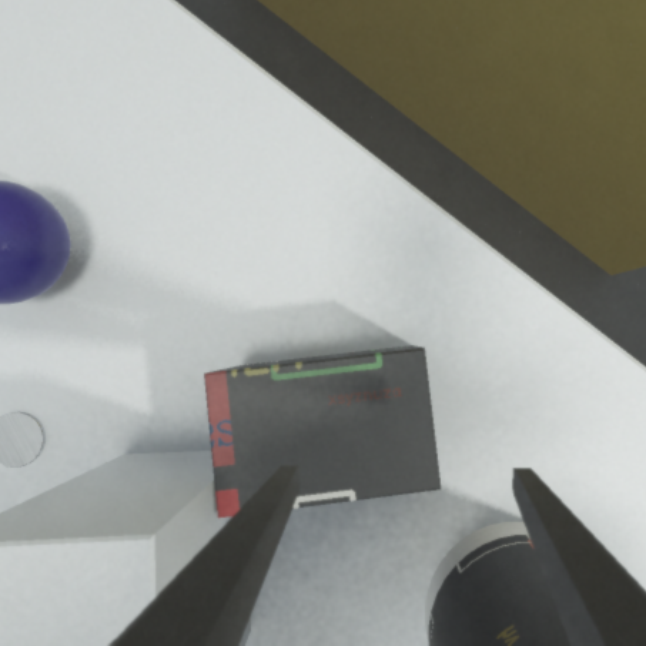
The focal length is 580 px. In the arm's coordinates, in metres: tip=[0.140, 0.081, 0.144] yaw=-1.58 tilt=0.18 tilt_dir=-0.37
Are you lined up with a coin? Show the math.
Coin: pixel (16, 439)
Spot straight below the gripper: (396, 440)
Error right in the picture ≈ -0.139 m
Error up in the picture ≈ -0.008 m
Picture right, in the arm's axes = (cos(yaw), sin(yaw)) = (cos(-1.58), sin(-1.58)) = (-0.009, -1.000)
Picture up, in the arm's axes = (-sin(yaw), cos(yaw)) = (1.000, -0.009)
Move = error right × picture right + error up × picture up = -0.139 × (-0.009, -1.000) + (-0.008) × (1.000, -0.009) = (-0.007, 0.139) m
Target = tip + move = (0.140, 0.081) + (-0.007, 0.139) = (0.133, 0.220) m
Distance to move = √((-0.007)² + 0.139²) = 0.139 m
Lined up (within 0.02 m)? 0.139 ≥ 0.02, so no
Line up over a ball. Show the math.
Ball: pixel (0, 241)
Spot straight below the gripper: (396, 440)
Error right in the picture ≈ -0.125 m
Error up in the picture ≈ 0.060 m
Picture right, in the arm's axes = (cos(yaw), sin(yaw)) = (cos(-1.58), sin(-1.58)) = (-0.009, -1.000)
Picture up, in the arm's axes = (-sin(yaw), cos(yaw)) = (1.000, -0.009)
Move = error right × picture right + error up × picture up = -0.125 × (-0.009, -1.000) + 0.060 × (1.000, -0.009) = (0.061, 0.124) m
Target = tip + move = (0.140, 0.081) + (0.061, 0.124) = (0.201, 0.205) m
Distance to move = √(0.061² + 0.124²) = 0.138 m
Lined up before the move (within 0.02 m)? 0.138 ≥ 0.02, so no
